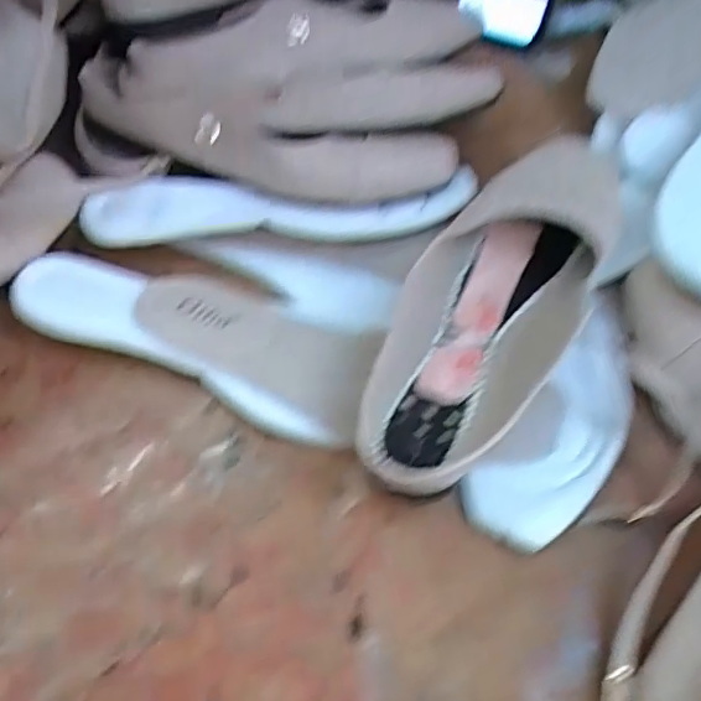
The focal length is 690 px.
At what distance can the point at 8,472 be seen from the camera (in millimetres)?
373

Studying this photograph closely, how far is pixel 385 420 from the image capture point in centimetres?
35.0

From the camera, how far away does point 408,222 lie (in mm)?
440

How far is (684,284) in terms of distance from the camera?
15.07 inches

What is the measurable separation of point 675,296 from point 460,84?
200 mm

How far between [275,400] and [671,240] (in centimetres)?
24.5

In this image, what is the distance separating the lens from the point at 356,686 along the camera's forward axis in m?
0.310

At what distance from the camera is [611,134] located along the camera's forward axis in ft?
1.541

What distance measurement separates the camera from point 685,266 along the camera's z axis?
0.391 meters

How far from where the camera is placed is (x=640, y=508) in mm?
344

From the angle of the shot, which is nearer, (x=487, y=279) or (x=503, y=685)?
(x=503, y=685)

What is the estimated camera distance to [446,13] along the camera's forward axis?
0.511 metres

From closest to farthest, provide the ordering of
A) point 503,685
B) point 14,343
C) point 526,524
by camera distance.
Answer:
point 503,685 < point 526,524 < point 14,343

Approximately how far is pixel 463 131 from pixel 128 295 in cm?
24.9

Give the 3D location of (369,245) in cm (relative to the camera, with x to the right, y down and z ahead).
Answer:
(1.2, -6.6, 43.6)

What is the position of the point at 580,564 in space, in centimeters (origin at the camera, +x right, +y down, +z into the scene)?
(11.2, 10.4, 33.7)

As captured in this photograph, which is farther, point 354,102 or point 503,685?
point 354,102

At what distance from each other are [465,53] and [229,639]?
16.31 inches

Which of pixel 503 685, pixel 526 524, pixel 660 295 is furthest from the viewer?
pixel 660 295

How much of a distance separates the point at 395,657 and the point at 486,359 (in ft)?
0.520

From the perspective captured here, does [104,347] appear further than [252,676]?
Yes

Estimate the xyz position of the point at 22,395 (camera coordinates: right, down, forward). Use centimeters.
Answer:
(-18.7, 2.6, 39.6)

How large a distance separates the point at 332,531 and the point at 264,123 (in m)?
0.250
